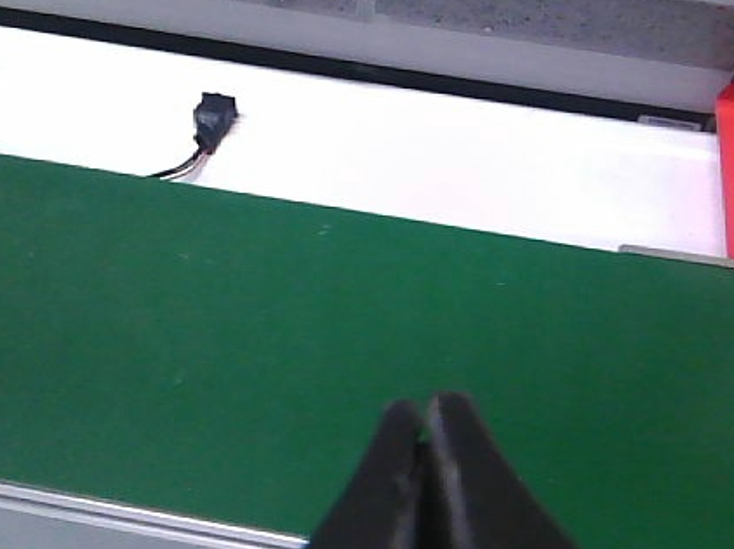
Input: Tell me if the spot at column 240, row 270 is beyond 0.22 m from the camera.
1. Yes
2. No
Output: 1.
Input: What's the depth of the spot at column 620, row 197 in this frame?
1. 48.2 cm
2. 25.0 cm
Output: 1.
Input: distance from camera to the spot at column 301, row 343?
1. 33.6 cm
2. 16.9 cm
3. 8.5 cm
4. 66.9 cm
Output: 1.
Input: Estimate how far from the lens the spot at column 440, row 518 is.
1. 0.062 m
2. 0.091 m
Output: 2.
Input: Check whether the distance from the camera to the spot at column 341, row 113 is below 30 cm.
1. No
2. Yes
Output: 1.
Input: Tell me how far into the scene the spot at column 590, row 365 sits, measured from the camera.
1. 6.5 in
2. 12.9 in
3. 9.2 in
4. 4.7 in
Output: 2.
